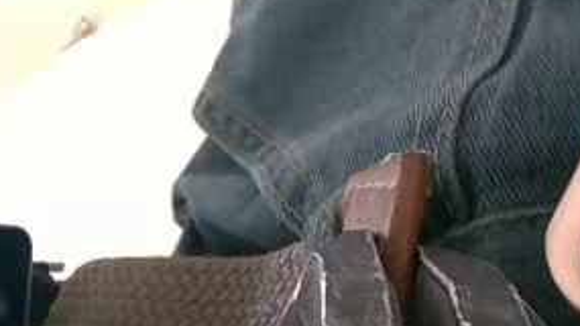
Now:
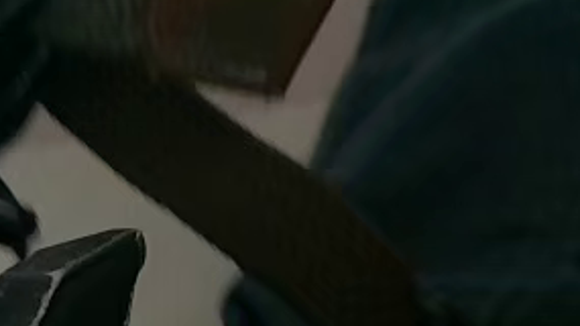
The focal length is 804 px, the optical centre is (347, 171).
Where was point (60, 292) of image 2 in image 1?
on the gripper
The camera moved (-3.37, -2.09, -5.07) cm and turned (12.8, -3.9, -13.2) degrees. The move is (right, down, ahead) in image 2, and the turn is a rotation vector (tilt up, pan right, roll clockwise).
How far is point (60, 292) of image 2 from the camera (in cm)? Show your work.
Match in image 1: it moves with the camera, so can't triangulate
Estimated depth: about 7.7 cm
